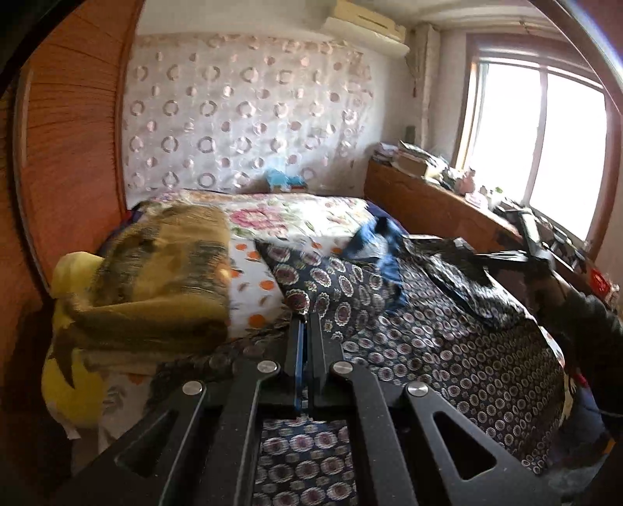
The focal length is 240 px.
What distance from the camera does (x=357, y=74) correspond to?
1.612 metres

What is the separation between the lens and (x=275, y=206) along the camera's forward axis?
127.3 centimetres

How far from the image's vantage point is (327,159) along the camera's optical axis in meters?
2.011

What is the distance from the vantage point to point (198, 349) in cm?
18.6

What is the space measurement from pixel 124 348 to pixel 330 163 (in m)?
2.148

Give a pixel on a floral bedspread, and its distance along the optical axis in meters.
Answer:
(296, 218), 1.177 meters

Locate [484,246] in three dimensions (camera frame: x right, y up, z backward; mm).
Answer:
(1072, 84, -1141)

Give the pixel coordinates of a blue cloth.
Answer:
(378, 241)

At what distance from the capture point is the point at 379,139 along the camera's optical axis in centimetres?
202.7

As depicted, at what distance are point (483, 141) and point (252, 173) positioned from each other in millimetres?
1984

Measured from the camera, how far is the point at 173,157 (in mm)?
1565

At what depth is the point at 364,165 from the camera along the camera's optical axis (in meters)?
2.141

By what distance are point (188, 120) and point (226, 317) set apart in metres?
1.891

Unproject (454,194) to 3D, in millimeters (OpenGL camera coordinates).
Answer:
(1046, 474, -1412)

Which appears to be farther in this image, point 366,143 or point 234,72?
point 366,143

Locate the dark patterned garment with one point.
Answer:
(409, 335)

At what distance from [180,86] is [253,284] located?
1.892 metres

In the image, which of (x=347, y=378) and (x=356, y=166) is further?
(x=356, y=166)

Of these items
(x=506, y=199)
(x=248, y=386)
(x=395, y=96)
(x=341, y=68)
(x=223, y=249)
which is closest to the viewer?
(x=248, y=386)

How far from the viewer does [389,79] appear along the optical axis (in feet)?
5.548

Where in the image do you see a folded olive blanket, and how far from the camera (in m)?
[156,273], 0.224 m
